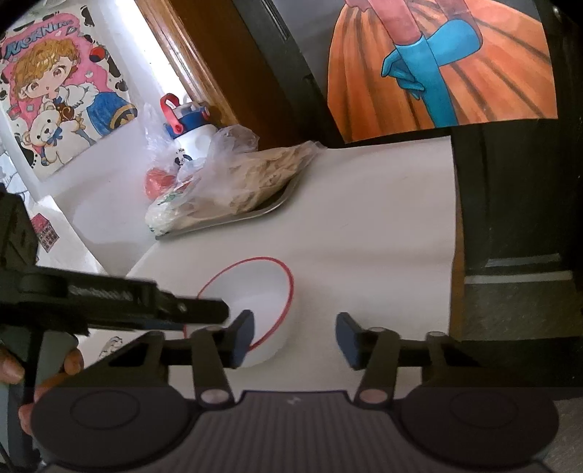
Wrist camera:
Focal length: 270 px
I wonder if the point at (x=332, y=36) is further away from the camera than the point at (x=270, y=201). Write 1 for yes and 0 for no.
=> 1
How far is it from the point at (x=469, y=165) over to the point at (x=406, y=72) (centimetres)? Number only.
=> 28.4
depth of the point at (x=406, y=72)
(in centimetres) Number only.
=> 47.0
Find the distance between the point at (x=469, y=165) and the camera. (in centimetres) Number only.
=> 56.5
